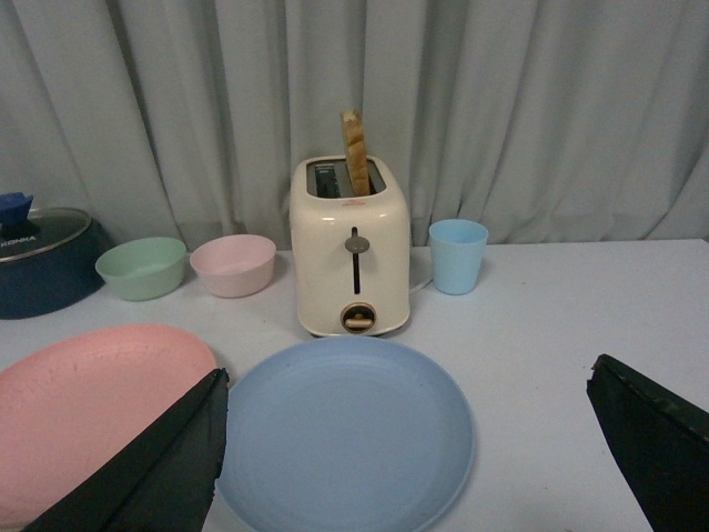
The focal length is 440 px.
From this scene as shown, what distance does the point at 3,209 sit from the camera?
55.3cm

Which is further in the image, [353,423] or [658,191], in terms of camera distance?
[658,191]

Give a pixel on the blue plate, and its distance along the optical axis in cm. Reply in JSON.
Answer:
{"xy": [344, 439], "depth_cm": 38.7}

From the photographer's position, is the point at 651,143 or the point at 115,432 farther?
the point at 651,143

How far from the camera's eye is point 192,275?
648 millimetres

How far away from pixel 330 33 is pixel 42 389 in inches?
19.85

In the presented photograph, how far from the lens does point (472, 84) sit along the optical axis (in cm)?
55.9

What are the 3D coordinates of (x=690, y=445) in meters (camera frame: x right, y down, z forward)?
(0.054, 0.029, 0.070)

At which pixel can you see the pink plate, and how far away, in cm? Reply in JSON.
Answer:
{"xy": [93, 389], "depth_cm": 44.5}

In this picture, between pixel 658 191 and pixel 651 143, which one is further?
pixel 658 191

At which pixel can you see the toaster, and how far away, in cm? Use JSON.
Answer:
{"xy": [351, 272], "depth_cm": 46.0}

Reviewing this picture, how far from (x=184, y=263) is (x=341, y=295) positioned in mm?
320

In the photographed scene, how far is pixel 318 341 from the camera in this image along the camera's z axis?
1.554 ft

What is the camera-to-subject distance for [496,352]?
0.49 meters

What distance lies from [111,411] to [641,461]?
1.499 ft

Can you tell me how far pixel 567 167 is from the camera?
0.63 metres

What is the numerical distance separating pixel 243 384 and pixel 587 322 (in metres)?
0.41

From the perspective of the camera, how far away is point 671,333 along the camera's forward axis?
0.52 metres

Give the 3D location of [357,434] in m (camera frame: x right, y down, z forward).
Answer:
(0.003, 0.150, 0.390)

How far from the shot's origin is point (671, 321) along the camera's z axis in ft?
1.77
